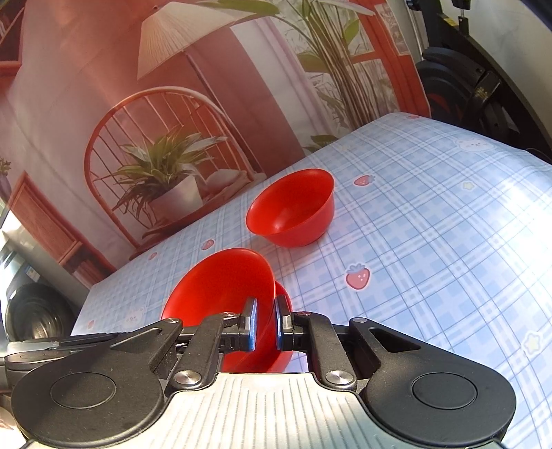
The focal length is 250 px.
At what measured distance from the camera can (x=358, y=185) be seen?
340 millimetres

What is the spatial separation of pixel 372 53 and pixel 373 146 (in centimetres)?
30.2

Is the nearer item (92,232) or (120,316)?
(120,316)

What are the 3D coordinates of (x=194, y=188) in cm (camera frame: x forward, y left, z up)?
(62.3, 17.4, 13.2)

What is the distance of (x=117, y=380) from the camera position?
0.050 metres

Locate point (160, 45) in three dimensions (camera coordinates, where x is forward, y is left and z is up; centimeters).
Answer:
(40.2, 22.1, 41.9)

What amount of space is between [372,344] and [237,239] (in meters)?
0.345

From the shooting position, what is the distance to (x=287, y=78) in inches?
19.46

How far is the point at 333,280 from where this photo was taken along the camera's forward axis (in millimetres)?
255

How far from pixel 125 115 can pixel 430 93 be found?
2.811 feet

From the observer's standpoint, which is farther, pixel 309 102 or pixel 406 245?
pixel 309 102

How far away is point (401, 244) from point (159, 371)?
0.805 ft

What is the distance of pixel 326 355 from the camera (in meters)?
0.067

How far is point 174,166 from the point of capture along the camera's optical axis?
0.582 m

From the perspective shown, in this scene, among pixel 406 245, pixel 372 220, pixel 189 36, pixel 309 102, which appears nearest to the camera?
pixel 406 245

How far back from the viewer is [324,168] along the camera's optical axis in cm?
42.1

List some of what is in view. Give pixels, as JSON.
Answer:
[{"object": "plate", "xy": [279, 289]}]

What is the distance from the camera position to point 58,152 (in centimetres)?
49.0
